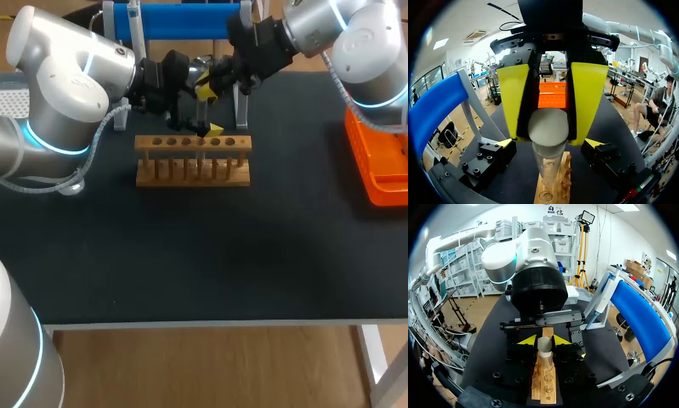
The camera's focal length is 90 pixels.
- distance camera to the surface at column 489, row 288 (cm): 197
- farther from camera (the surface at column 594, row 335 vs the surface at column 507, row 270): surface at column 594, row 335
- front-most of the surface at column 469, row 283, the surface at column 540, row 367: surface at column 540, row 367
- farther from camera (the surface at column 583, row 261 vs the surface at column 605, row 260): surface at column 605, row 260
